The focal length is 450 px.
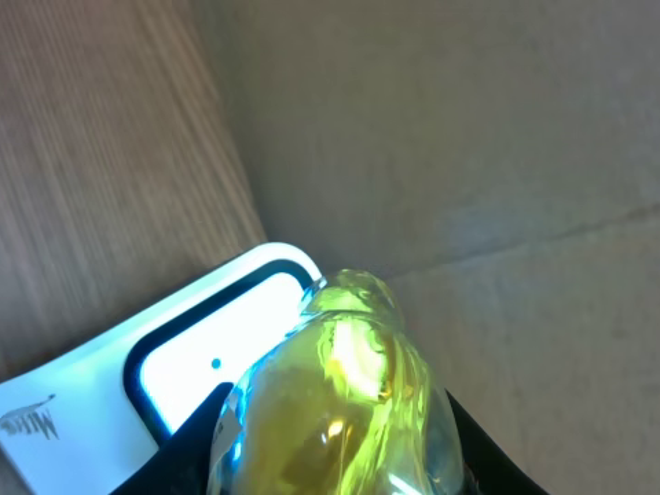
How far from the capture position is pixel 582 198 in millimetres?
193

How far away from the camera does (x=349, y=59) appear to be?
0.263 m

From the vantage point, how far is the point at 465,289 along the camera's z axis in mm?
236

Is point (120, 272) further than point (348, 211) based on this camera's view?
No

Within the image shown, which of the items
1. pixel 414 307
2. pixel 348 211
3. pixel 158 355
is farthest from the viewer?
pixel 348 211

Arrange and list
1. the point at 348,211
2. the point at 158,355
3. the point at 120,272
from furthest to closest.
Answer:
the point at 348,211 → the point at 120,272 → the point at 158,355

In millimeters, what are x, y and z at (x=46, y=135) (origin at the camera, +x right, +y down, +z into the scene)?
(-137, -54, 218)

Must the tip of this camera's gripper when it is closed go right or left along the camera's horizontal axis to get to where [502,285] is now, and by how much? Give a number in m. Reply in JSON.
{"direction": "right", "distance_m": 0.085}

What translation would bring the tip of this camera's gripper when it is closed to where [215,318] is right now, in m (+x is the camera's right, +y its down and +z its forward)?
(-0.046, -0.007, 0.076)

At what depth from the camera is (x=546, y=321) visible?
0.692 feet

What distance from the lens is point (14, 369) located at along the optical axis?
0.186m

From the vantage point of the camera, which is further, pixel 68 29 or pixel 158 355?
pixel 68 29

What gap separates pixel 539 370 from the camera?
216 mm

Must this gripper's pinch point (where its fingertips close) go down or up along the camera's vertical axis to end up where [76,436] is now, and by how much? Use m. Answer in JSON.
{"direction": "down", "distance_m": 0.028}

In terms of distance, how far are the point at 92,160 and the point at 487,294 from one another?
0.705ft

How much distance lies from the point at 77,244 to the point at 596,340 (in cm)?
24.6

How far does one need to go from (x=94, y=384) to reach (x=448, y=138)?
0.192 meters

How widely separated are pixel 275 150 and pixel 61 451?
0.690 ft

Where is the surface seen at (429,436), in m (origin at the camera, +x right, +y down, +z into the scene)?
(0.017, 0.033, 0.077)

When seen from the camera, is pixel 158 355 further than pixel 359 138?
No

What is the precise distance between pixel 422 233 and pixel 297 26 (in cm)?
15.6

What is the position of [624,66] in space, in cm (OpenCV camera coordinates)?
(12.1, -7.4, 17.7)

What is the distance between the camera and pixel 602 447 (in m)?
0.203

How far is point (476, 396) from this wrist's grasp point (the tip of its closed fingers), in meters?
0.171

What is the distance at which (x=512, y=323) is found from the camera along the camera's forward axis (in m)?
0.222

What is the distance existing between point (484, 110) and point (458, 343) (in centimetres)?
12.3

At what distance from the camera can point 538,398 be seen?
21.9 centimetres
